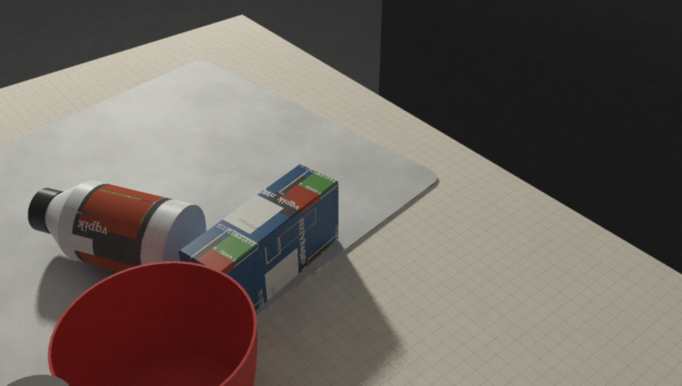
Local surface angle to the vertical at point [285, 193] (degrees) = 90
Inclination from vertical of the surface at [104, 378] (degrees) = 14
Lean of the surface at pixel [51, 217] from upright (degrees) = 29
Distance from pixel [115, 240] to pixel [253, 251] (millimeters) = 90
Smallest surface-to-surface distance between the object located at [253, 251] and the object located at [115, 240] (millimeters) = 15
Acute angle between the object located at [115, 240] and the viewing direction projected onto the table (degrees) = 70
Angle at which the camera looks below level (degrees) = 38
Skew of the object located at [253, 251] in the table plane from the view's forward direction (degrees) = 37
